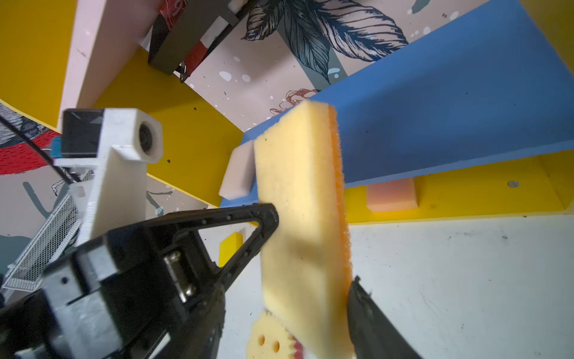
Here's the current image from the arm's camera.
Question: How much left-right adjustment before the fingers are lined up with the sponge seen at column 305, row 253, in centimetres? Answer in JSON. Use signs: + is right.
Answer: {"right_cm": 1.2}

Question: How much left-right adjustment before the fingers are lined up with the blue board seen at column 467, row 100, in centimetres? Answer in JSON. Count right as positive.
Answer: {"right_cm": 18.9}

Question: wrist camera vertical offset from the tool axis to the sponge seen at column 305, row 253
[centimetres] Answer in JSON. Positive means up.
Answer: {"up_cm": 0.6}

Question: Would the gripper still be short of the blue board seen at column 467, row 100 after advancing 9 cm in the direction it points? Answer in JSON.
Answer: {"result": true}

